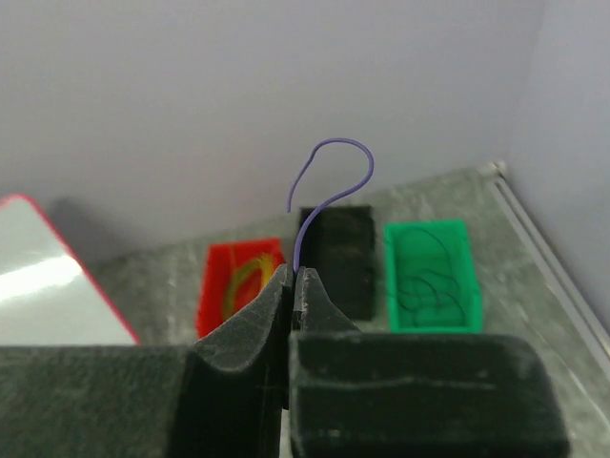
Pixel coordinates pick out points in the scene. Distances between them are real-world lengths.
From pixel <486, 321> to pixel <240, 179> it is 0.454 m.
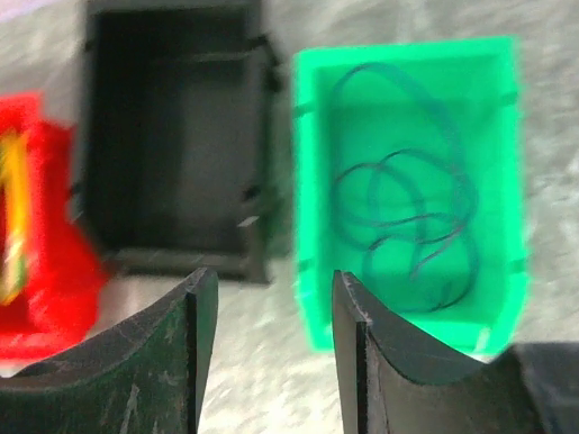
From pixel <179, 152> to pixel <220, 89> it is 0.057 m.
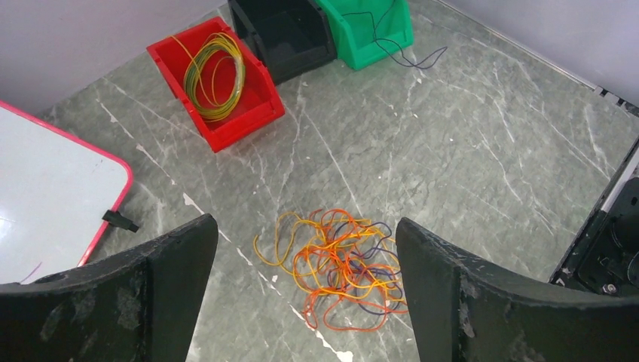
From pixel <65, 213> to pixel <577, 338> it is 0.461 m.
